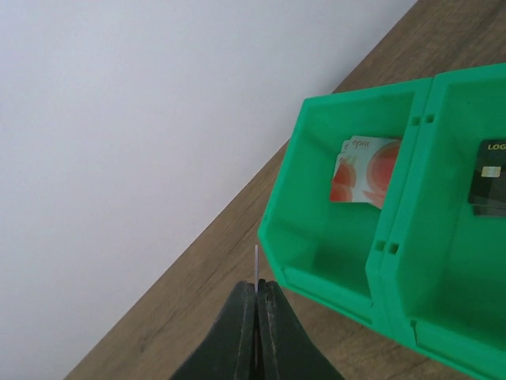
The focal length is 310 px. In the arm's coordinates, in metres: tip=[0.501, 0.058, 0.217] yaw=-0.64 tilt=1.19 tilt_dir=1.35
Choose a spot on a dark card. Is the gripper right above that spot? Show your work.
Dark card: pixel (490, 185)
Where the gripper would land: (440, 344)
Offset right in the picture ≈ 0.055 m
Offset up in the picture ≈ 0.105 m
Picture right, in the arm's axes = (cos(yaw), sin(yaw)) = (cos(-0.64), sin(-0.64)) = (0.802, -0.597)
Picture up, in the arm's axes = (-sin(yaw), cos(yaw)) = (0.597, 0.802)
Move = offset right × picture right + offset up × picture up = 0.055 × (0.802, -0.597) + 0.105 × (0.597, 0.802) = (0.107, 0.051) m
Goal = tip + move = (0.501, 0.058) + (0.107, 0.051) = (0.608, 0.109) m
Length of the move = √(0.107² + 0.051²) = 0.119 m
Lined up (within 0.02 m)? 0.119 ≥ 0.02, so no
